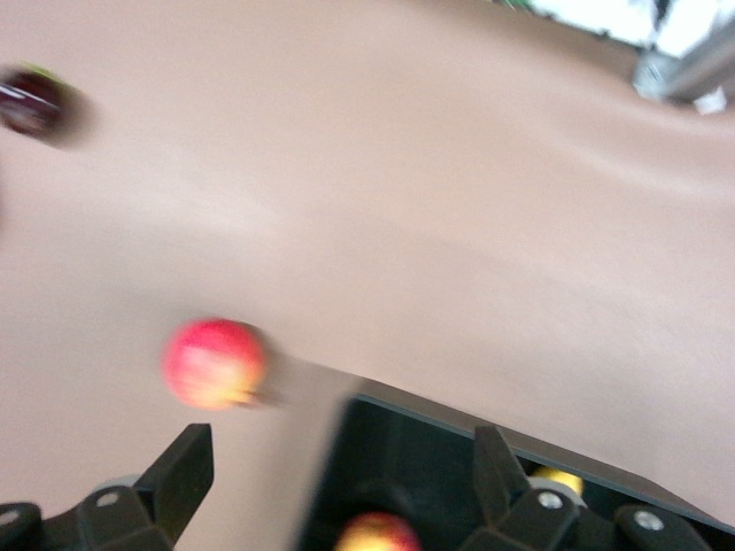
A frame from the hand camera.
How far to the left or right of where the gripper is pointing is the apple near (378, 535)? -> right: 1.6 centimetres
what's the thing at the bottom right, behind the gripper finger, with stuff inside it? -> it's a dark open box or bin.
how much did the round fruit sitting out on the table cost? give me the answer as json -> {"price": null, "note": "can't tell from the photo"}
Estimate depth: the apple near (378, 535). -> 37.0 centimetres
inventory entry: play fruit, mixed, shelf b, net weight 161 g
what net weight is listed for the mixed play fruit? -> the listed net weight is 161 g.
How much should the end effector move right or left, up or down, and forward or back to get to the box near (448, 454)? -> right: 8.3 centimetres, down: 12.5 centimetres, forward: 24.7 centimetres
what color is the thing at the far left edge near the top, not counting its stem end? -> dark purple, almost black
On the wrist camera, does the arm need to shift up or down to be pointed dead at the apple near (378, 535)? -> down
